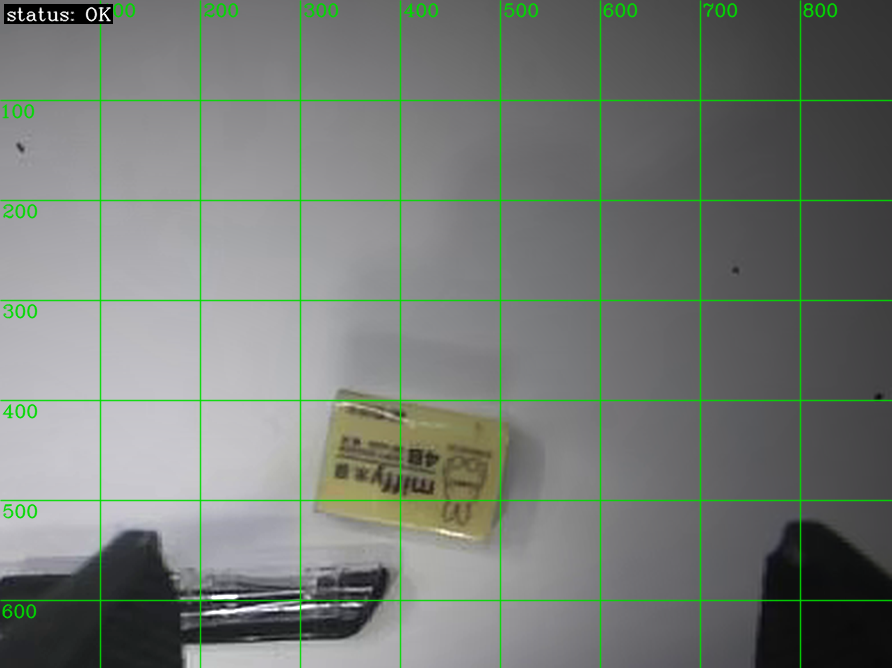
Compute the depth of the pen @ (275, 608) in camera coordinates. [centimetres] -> 20.1 cm
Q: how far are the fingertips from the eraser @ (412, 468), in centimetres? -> 7.8 cm
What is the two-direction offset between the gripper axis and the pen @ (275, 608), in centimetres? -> left by 3.3 cm, down by 5.6 cm
